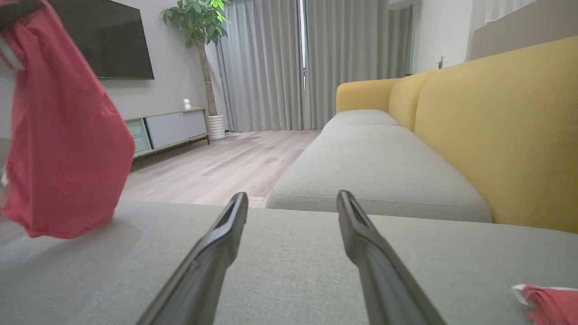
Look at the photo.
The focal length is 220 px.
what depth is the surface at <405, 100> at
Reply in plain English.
Seen from the camera, the surface at <405, 100> lies at a depth of 1.61 metres.
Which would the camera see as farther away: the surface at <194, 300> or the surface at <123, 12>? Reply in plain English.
Given the surface at <194, 300> and the surface at <123, 12>, the farther one from the lens is the surface at <123, 12>.
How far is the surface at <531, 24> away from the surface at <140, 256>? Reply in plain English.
From the surface at <531, 24> to the surface at <140, 256> it is 1.49 metres.
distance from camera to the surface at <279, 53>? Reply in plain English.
The range from the camera to the surface at <279, 53> is 3.45 metres.
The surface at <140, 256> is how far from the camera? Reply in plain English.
Relative to the camera, the surface at <140, 256> sits at a depth of 0.33 metres.
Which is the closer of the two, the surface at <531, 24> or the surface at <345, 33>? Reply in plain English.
Between the surface at <531, 24> and the surface at <345, 33>, the one closer to the camera is the surface at <531, 24>.
